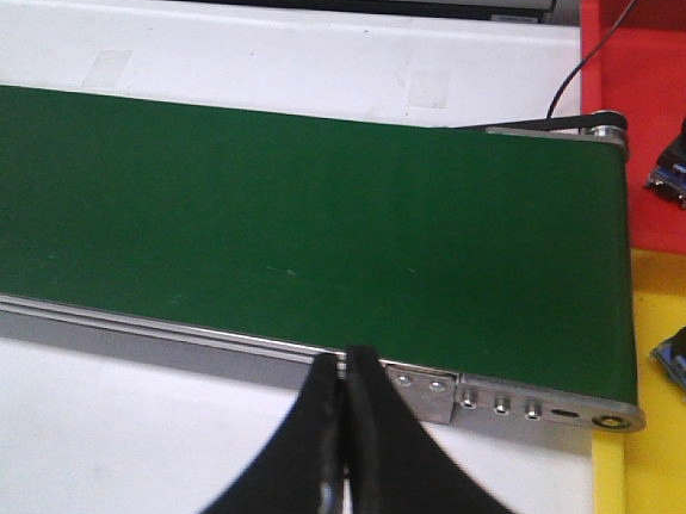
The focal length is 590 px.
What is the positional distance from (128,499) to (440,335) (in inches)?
7.53

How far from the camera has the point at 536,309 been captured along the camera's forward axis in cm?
28.0

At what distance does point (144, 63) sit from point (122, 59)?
23 mm

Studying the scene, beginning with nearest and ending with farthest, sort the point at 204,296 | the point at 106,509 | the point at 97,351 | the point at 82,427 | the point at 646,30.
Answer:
the point at 204,296 → the point at 106,509 → the point at 82,427 → the point at 97,351 → the point at 646,30

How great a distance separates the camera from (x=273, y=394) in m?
0.345

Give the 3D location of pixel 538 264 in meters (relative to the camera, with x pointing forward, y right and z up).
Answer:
(0.292, 0.097, -0.003)

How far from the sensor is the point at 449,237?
0.305 metres

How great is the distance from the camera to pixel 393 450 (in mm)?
78

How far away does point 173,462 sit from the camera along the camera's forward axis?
330mm

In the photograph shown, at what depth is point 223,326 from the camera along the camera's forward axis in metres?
0.291

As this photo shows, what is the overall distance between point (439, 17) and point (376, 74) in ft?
0.297

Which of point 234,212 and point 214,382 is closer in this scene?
point 234,212

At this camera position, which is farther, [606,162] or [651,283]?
[651,283]

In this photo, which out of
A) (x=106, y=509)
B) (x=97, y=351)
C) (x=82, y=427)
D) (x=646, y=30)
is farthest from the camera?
(x=646, y=30)

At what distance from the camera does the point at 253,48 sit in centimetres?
50.1

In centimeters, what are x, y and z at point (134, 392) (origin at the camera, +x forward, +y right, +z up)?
(35.3, -12.4, -8.0)

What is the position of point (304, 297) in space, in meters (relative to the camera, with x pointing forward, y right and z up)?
(0.295, -0.019, -0.020)

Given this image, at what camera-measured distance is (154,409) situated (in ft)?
1.135

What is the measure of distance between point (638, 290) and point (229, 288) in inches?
9.40

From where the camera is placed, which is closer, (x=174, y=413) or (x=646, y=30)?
(x=174, y=413)

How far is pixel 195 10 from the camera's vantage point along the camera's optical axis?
1.750ft

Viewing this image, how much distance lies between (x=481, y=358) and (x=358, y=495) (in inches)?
7.68

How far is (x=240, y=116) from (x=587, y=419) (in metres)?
0.253
